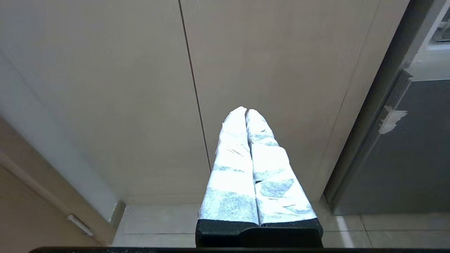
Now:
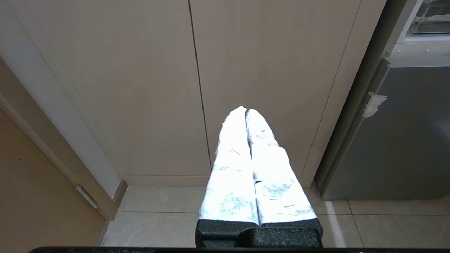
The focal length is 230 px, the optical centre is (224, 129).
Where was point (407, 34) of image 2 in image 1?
[430, 42]
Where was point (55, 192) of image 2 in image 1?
[43, 225]
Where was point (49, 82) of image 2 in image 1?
[32, 107]
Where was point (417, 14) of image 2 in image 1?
[443, 20]
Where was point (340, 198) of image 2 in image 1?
[352, 213]
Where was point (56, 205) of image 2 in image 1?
[45, 240]
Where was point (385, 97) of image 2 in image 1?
[405, 112]
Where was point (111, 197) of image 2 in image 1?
[109, 220]
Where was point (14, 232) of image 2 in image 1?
out of view
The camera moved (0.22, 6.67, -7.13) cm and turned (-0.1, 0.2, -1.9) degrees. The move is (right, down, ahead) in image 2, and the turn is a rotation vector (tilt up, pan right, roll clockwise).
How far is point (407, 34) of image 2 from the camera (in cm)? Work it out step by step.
Match in image 1: (430, 42)
Lens distortion: small
Without the rotation = (430, 42) rotated by (0.1, -0.2, 1.9) degrees = (431, 49)
Shift in x = 431 - 407 = 24 px
Pixels from centre = 431 - 224 = 207 px
Depth = (focal length · move right - pixels from centre · move ahead) / shift = (230 · 0.22 - 207 · (-7.13)) / 24 = (50.6 - (-1475.91)) / 24 = 1526.51 / 24 = 63.6 cm
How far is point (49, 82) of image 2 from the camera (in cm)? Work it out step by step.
Match in image 1: (32, 107)
Lens distortion: small
Without the rotation = (32, 107) rotated by (0.1, -0.2, 1.9) degrees = (31, 100)
Shift in x = 31 - 49 = -18 px
Pixels from centre = 31 - 224 = -193 px
Depth = (focal length · move right - pixels from centre · move ahead) / shift = (230 · 0.22 - (-193) · (-7.13)) / (-18) = (50.6 - 1376.09) / (-18) = -1325.49 / (-18) = 73.6 cm
